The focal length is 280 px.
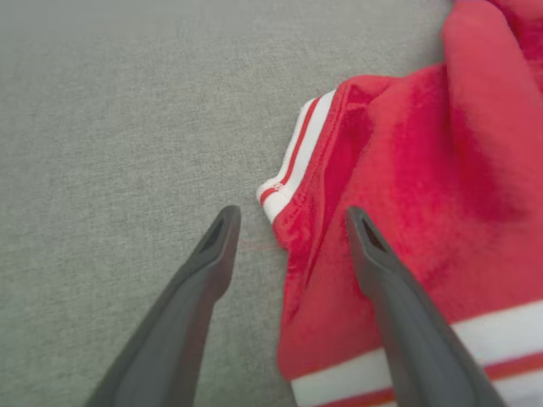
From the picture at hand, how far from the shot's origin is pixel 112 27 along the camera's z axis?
22.8 centimetres

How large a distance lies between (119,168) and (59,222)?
1.45 inches

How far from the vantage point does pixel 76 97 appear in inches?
7.19

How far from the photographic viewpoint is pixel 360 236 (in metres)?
0.084

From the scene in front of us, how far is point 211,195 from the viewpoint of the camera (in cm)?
14.1

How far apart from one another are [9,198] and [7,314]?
60 millimetres

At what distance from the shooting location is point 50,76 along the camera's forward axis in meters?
0.197

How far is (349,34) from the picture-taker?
205 mm

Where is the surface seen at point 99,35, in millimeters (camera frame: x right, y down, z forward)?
(-136, -133, 223)

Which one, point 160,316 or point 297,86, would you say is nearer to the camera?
point 160,316

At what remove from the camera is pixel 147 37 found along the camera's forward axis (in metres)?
0.217

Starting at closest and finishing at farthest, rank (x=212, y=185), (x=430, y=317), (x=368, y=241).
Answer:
(x=430, y=317) → (x=368, y=241) → (x=212, y=185)

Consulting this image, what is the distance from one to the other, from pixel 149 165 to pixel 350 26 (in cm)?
18.7

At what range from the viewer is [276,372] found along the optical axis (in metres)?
0.105

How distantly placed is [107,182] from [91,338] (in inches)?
2.88

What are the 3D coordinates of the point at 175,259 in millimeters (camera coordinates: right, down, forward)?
(-42, 24, 127)

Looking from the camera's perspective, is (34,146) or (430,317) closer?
(430,317)
